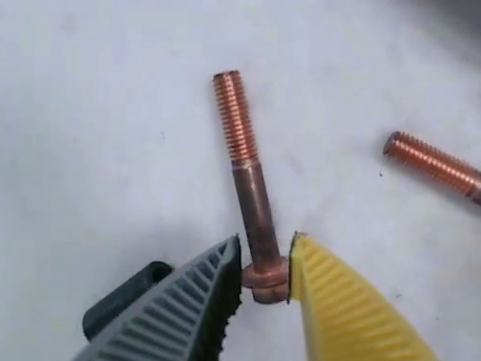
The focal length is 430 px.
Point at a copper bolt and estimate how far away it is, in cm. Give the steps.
Pixel: (266, 275)
Edges: (235, 70), (269, 303)
Apparent size = √((269 − 235)² + (303 − 70)²) = 235 px
Physical size ≈ 7.1 cm
Depth = focal length × physical size ÷ apparent size = 430 × 7.1 ÷ 235 = 13.0 cm
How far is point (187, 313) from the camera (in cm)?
9.2
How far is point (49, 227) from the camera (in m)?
0.14
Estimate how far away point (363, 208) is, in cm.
13.3
